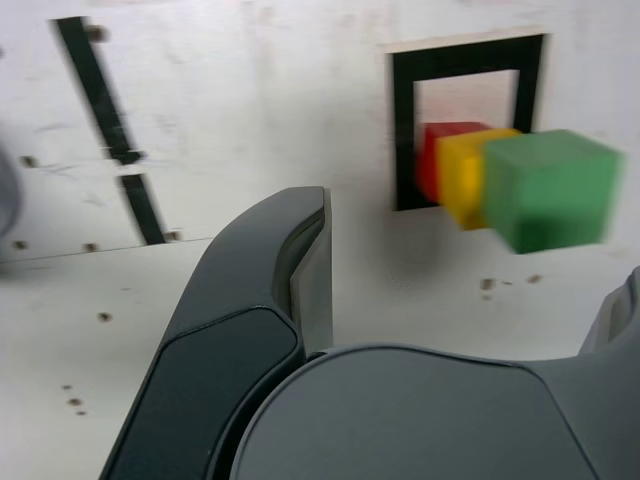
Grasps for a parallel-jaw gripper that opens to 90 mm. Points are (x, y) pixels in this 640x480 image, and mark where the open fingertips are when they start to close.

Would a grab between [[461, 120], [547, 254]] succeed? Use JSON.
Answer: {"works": true}

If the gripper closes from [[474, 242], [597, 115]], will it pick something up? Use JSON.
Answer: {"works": true}

